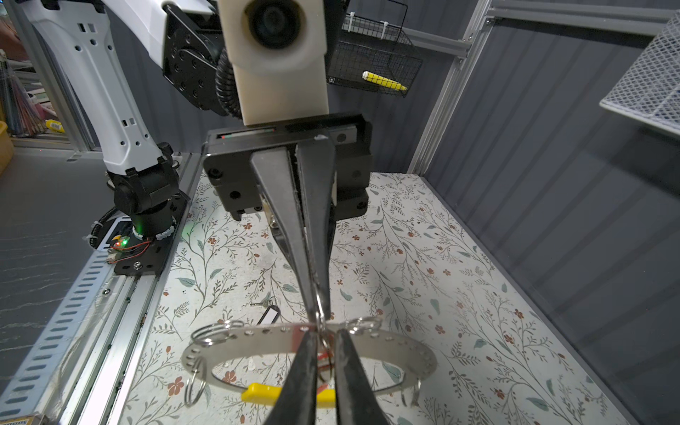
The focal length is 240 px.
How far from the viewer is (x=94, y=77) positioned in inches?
12.13

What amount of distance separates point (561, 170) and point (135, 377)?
0.800 m

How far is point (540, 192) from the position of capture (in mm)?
525

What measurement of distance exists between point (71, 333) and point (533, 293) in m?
0.845

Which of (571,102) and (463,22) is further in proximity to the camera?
(463,22)

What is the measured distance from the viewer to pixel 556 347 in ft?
1.439

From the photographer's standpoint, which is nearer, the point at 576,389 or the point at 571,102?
the point at 576,389

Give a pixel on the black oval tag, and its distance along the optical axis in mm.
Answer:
(269, 315), 389 mm

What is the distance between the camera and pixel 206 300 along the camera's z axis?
0.392 metres

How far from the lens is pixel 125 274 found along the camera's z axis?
39.7cm

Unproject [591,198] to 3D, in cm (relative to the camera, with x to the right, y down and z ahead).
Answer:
(49.5, -1.6, 44.4)

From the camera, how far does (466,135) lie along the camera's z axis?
71.8cm

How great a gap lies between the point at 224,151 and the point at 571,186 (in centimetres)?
64.3

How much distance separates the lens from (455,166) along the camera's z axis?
76.0 cm

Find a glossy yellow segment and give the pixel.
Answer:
[259,393]

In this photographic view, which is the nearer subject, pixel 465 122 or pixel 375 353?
pixel 375 353

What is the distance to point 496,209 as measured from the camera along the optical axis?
0.628 m

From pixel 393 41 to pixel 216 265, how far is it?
0.657 metres

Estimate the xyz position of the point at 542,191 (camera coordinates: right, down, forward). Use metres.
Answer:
(0.474, -0.032, 0.523)
